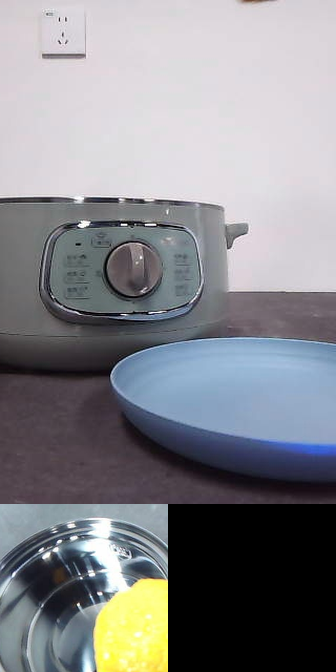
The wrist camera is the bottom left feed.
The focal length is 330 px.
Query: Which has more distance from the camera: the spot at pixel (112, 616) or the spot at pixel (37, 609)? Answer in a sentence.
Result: The spot at pixel (37, 609), it's more distant.
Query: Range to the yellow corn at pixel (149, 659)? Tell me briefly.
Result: 9.7cm.
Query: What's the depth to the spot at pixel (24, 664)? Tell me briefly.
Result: About 41.7cm.
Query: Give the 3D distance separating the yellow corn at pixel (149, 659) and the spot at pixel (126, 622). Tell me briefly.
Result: Approximately 1.5cm.
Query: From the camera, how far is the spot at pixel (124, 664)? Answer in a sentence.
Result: It's roughly 10.0cm from the lens.
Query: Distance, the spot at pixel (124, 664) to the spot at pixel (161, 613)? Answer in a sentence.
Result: My estimate is 2.0cm.
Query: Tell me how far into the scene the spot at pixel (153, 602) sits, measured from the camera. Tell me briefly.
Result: 10.9cm, roughly.
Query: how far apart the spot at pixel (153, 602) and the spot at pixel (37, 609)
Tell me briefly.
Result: Just about 35.2cm.
